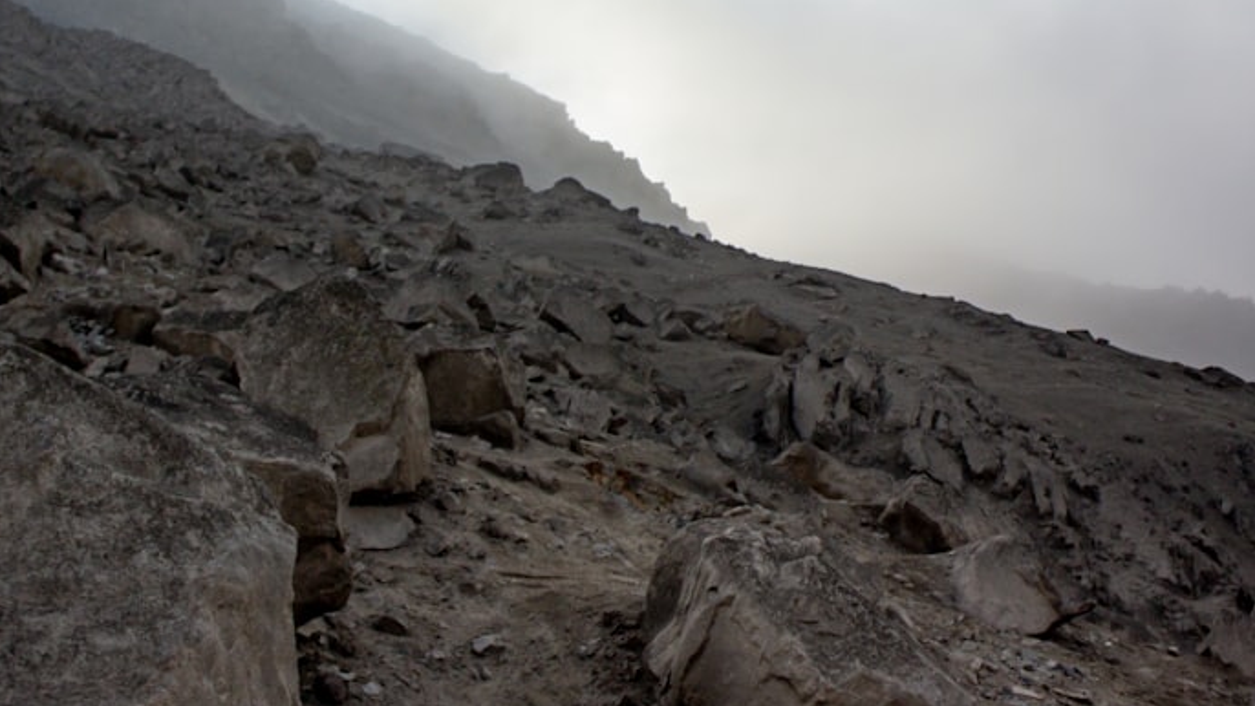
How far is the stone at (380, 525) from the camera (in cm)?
410.9
